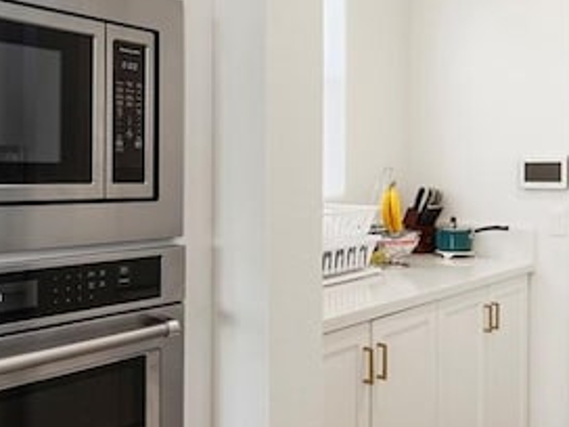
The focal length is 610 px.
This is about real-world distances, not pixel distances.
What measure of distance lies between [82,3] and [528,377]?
250 centimetres

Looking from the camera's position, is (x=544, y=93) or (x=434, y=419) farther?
(x=544, y=93)

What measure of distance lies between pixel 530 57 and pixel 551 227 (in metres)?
0.74

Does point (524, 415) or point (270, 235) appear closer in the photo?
point (270, 235)

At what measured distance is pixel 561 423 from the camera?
2.68m

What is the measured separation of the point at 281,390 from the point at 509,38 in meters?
2.18

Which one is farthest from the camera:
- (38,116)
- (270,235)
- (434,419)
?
(434,419)

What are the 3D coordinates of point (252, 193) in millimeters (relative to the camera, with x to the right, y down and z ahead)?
(-61, -40, 1115)

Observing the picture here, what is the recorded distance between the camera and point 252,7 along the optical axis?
1.09 m

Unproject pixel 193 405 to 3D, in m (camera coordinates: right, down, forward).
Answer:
(-0.17, 0.36, 1.18)

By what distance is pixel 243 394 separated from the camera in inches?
45.8

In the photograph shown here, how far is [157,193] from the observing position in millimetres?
1076

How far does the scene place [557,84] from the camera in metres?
2.60

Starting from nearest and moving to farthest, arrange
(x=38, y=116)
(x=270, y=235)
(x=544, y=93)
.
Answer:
(x=38, y=116)
(x=270, y=235)
(x=544, y=93)

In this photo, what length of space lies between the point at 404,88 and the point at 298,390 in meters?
2.19

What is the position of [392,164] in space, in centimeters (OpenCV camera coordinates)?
(53, -25, 301)

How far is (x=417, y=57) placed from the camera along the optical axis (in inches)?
120

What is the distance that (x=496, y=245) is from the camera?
9.24 ft

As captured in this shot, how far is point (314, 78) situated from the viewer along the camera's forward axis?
1180mm

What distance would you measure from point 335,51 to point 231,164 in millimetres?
1688

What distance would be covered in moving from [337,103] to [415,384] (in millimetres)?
1264

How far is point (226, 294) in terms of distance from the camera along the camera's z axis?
1185mm
